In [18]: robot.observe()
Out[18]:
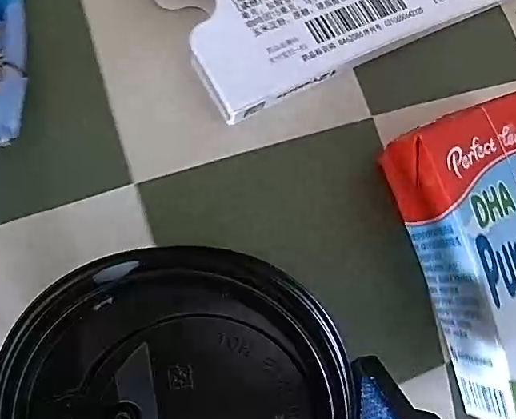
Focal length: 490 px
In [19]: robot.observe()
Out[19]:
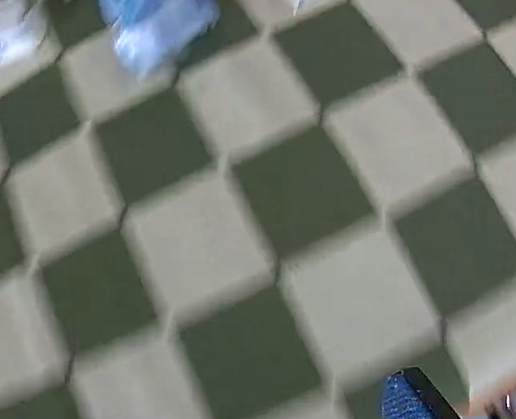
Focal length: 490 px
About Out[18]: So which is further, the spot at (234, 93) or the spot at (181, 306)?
It's the spot at (234, 93).
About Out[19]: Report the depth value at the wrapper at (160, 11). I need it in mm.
The wrapper at (160, 11) sits about 342 millimeters away.
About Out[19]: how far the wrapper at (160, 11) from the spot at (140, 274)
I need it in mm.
Straight line: 193 millimeters.
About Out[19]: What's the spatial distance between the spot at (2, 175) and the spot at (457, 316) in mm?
About 339 millimeters.
